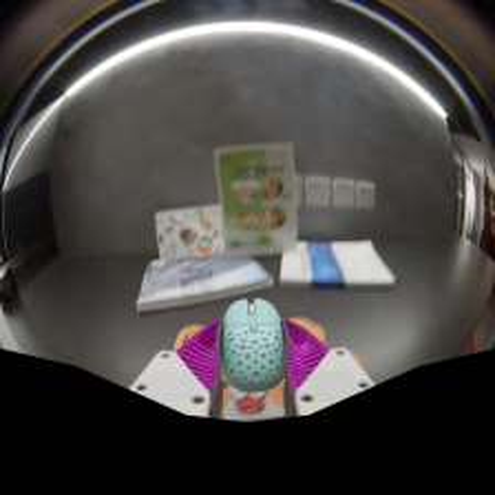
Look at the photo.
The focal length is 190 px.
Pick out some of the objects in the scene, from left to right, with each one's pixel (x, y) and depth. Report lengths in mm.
1. white patterned card: [182, 233]; 578 mm
2. white and blue book: [211, 277]; 457 mm
3. green menu sign: [255, 182]; 508 mm
4. white wall socket: [299, 186]; 584 mm
5. white wall socket: [317, 188]; 587 mm
6. white and blue book: [341, 264]; 468 mm
7. white wall socket: [343, 188]; 590 mm
8. white wall socket: [365, 193]; 596 mm

